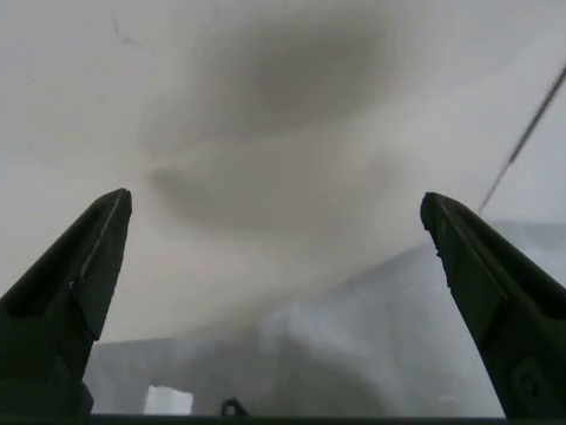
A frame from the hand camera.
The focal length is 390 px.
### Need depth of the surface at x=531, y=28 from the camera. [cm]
about 21.2 cm

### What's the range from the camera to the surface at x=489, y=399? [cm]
about 59.7 cm

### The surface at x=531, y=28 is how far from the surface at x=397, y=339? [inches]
about 21.4 in

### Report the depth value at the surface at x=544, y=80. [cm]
about 25.4 cm

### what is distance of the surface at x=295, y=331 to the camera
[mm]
about 719 mm

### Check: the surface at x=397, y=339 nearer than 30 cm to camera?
no

